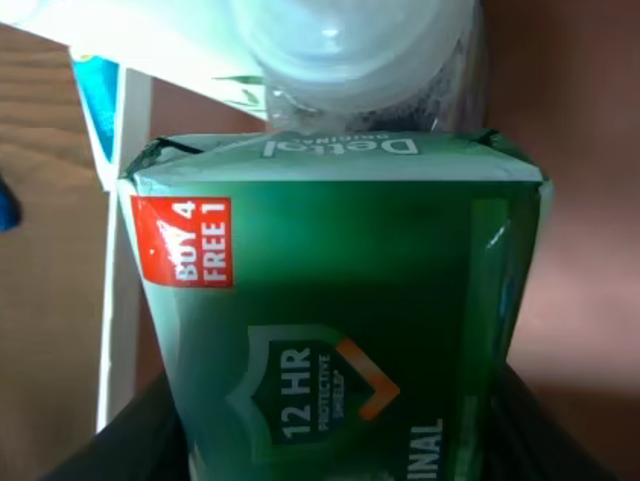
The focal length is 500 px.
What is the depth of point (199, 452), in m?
0.07
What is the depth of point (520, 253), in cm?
6.2
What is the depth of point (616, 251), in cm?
17.9
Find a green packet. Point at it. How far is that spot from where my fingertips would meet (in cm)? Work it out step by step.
Where the fingertips would meet: pixel (339, 386), depth ≈ 9.5 cm
Green packet: pixel (333, 247), depth ≈ 6.1 cm
Ahead = object depth − fingertip depth = 6.1 − 9.5 = -3.4 cm
Right of the fingertips ≈ -0.1 cm
Down from the fingertips ≈ -3.0 cm
Straight-line distance = √(ahead² + right² + down²) = √((-3.4)² + (-0.1)² + (-3.0)²) = 4.5 cm
